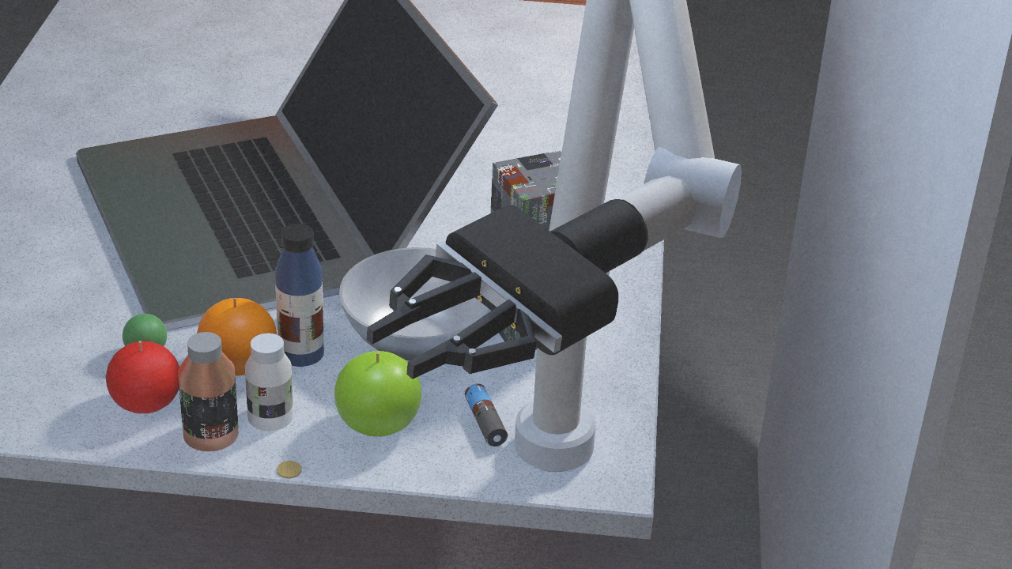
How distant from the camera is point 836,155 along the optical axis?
2167 mm

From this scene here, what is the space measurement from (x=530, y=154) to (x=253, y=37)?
446 mm

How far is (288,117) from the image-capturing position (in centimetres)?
205.9

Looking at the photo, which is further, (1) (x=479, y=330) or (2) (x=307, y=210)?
(2) (x=307, y=210)

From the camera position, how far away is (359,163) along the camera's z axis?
1.912 m

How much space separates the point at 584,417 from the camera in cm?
161.1

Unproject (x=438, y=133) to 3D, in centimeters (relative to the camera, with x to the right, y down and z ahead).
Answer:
(-7.0, -15.5, 181.2)

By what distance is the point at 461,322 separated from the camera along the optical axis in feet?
5.793

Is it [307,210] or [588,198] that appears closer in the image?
[588,198]

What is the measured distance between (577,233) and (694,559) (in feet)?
4.932

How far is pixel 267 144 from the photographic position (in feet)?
6.656

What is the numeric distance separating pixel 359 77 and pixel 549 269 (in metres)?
0.830

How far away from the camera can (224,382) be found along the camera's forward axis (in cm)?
156.9

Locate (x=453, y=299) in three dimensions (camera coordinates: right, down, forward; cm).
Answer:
(-3.6, 1.0, 118.7)

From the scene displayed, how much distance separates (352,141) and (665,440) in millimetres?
1096

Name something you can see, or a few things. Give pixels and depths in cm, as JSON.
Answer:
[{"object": "bottle", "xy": [208, 394], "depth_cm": 156.6}, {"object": "laptop", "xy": [295, 165], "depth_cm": 199.4}]

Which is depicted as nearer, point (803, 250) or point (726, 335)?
point (803, 250)

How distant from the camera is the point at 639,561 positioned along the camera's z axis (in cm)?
262.6
